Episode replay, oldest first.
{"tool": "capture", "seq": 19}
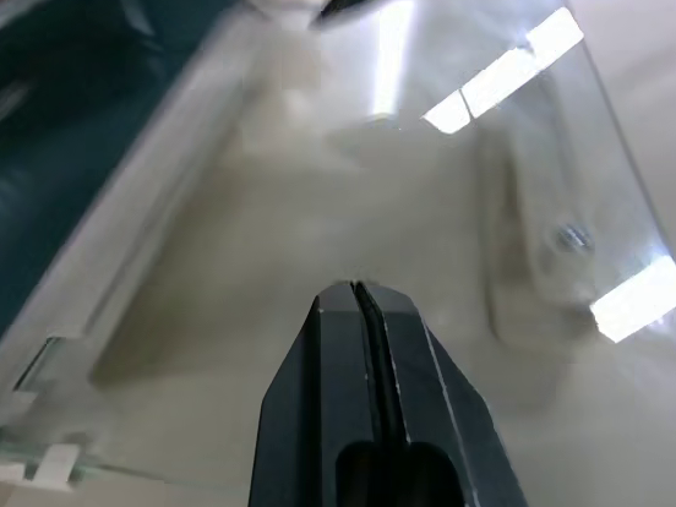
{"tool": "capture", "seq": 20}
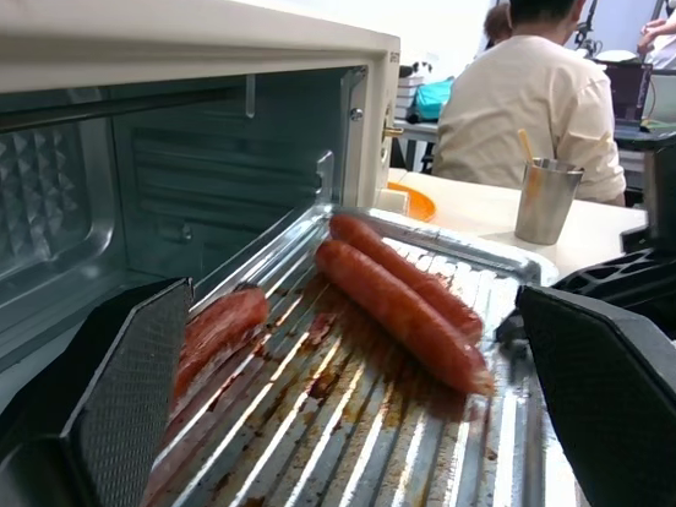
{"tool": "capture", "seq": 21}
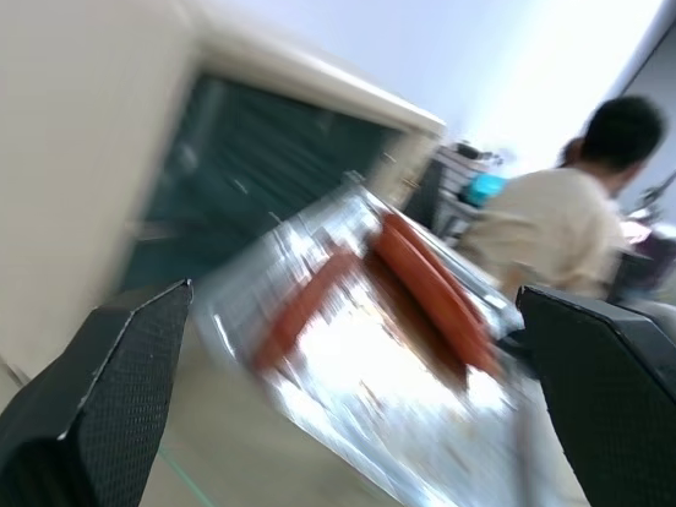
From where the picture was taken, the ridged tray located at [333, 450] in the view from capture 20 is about 18 cm away.
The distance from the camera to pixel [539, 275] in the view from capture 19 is 19 cm.
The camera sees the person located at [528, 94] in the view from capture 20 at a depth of 100 cm.
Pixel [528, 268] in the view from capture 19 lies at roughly 19 cm from the camera.
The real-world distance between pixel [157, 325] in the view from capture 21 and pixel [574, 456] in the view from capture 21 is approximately 7 cm.
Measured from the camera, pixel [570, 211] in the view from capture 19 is 21 cm away.
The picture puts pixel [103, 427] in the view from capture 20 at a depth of 6 cm.
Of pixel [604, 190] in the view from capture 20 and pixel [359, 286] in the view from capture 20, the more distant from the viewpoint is pixel [604, 190] in the view from capture 20.
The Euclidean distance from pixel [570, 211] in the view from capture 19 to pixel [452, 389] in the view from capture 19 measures 18 cm.
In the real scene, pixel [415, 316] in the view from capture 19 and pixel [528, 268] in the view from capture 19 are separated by 13 cm, point to point.
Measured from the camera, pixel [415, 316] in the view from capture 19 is 8 cm away.
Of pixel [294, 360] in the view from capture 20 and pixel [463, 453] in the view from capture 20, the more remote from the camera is pixel [294, 360] in the view from capture 20.
